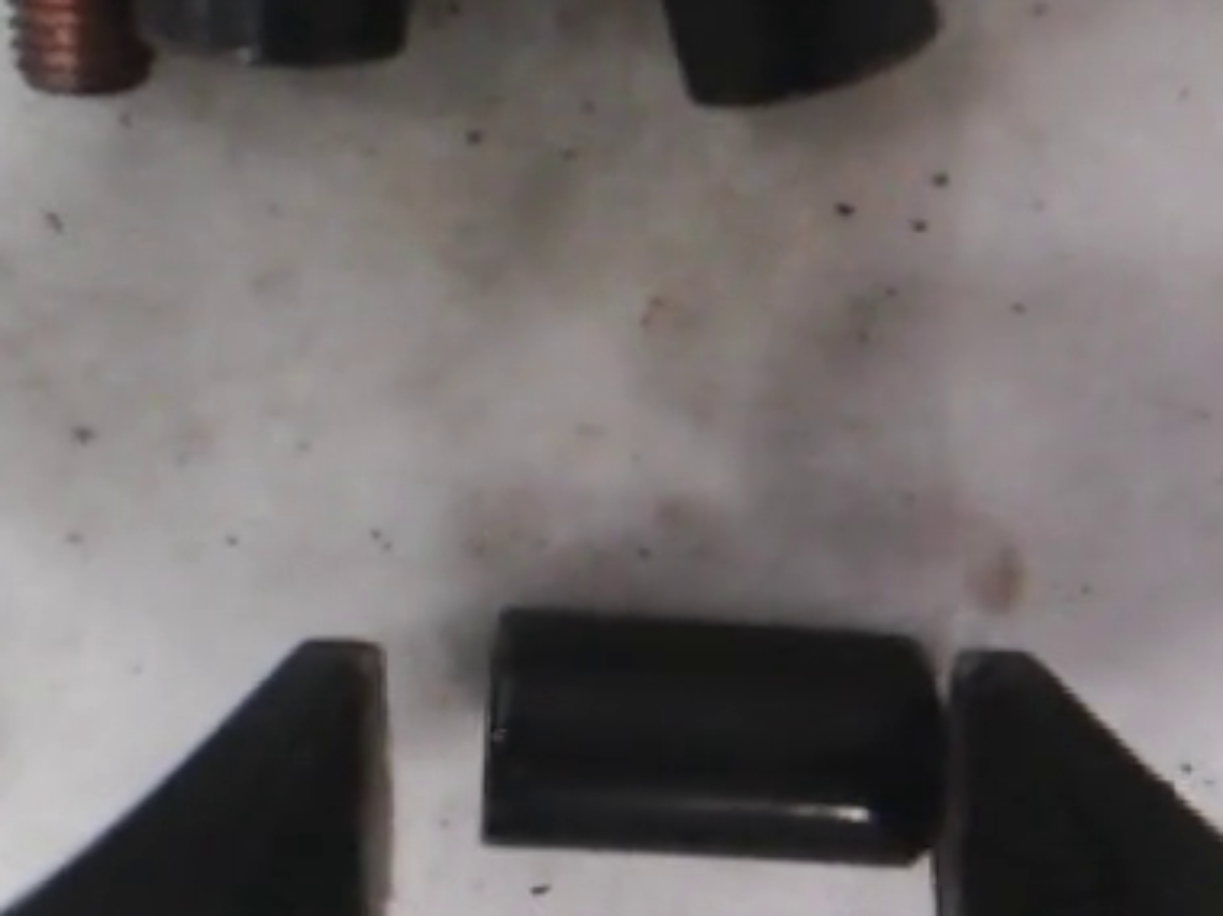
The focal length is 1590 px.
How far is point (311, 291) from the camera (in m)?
0.120
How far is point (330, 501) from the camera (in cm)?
12.6
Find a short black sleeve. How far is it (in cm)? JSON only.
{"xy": [714, 733], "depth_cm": 11.9}
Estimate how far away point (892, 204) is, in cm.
12.1
